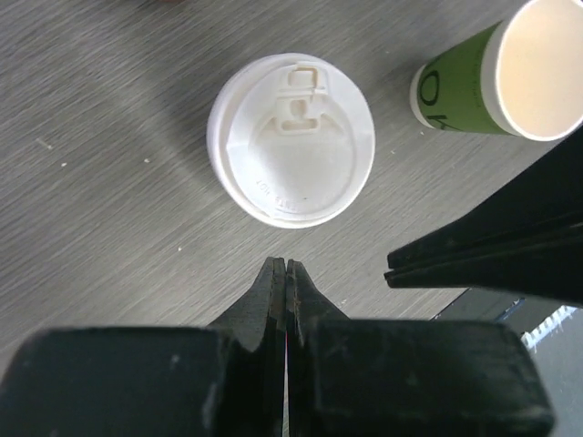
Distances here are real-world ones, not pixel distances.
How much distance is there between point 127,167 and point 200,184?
55mm

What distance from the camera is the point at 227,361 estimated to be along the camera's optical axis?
3.5 centimetres

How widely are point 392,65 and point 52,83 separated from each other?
0.263 m

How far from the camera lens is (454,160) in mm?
345

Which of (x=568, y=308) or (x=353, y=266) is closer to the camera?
(x=353, y=266)

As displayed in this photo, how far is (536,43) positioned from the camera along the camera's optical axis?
0.711 feet

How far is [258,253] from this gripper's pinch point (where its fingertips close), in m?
0.159

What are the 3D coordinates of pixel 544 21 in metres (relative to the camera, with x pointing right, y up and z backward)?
(0.152, 0.120, -0.214)

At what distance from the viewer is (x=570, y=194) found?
0.236ft

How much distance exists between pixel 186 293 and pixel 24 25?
21.7cm

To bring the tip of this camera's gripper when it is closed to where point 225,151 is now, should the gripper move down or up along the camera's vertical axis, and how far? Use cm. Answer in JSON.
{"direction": "up", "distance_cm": 5.1}

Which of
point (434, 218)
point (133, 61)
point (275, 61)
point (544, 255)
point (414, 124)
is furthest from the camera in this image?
point (434, 218)

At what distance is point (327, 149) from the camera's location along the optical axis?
18.6 centimetres

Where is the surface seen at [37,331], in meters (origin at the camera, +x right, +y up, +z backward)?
(-0.193, -0.084, -0.268)

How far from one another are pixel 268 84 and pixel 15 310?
25.2 cm

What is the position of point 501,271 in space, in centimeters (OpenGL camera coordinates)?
(5.1, -1.3, -8.7)

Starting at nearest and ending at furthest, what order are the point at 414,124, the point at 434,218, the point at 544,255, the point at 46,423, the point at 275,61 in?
the point at 46,423, the point at 544,255, the point at 275,61, the point at 414,124, the point at 434,218

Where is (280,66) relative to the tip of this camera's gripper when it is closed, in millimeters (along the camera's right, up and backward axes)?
(-2, 90, -16)

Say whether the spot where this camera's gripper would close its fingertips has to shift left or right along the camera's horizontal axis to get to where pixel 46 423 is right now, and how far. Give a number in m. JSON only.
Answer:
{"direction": "left", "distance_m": 0.017}

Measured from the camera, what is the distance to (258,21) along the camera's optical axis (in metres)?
0.272

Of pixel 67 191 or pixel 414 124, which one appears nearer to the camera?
pixel 67 191

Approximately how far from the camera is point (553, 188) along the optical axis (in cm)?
7.5

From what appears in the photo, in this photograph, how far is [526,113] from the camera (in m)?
0.225

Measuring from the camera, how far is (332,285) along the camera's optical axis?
332mm

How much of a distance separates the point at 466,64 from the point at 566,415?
48.9cm

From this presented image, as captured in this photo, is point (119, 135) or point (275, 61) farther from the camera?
point (119, 135)

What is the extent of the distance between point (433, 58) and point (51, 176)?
314 millimetres
